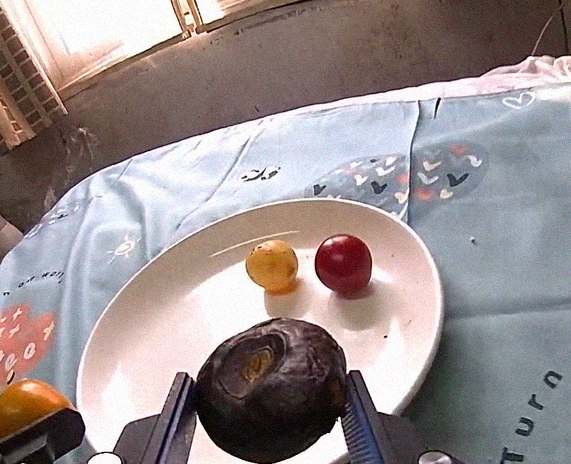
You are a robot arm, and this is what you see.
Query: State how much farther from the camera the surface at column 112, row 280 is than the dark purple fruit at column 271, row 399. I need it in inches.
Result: 12.0 inches
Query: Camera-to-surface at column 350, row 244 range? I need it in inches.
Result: 11.0 inches
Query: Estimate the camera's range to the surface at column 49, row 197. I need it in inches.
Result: 43.9 inches
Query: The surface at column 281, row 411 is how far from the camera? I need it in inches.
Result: 4.0 inches
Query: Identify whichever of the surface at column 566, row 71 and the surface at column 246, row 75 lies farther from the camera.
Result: The surface at column 246, row 75
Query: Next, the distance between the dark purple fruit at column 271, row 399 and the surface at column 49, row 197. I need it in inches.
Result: 48.7 inches
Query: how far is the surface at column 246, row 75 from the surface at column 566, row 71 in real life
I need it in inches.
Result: 31.2 inches
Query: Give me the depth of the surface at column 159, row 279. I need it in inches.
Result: 13.9 inches
